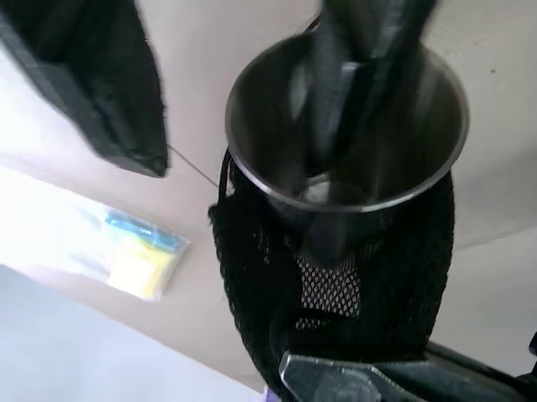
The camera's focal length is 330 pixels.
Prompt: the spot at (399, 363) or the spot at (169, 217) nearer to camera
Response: the spot at (399, 363)

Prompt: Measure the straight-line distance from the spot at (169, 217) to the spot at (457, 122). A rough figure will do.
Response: 27 cm

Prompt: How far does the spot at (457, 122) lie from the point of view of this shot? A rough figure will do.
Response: 8 cm

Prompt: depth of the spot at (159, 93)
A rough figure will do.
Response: 9 cm

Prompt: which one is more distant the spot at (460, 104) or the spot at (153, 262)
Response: the spot at (153, 262)

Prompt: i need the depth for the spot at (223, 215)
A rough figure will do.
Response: 11 cm

